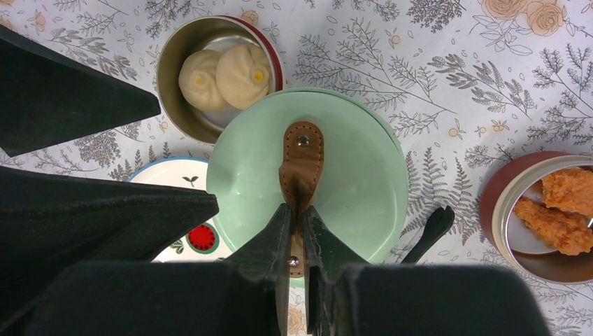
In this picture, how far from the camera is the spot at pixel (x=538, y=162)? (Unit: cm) 26 cm, roughly.
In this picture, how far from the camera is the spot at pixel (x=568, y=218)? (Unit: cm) 27 cm, roughly.
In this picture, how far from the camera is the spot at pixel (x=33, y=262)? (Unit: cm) 9 cm, roughly.
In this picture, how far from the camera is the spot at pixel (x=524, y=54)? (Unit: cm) 28 cm, roughly.
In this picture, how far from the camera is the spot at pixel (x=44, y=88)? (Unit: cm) 14 cm, roughly.
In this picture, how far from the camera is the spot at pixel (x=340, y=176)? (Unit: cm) 14 cm, roughly.
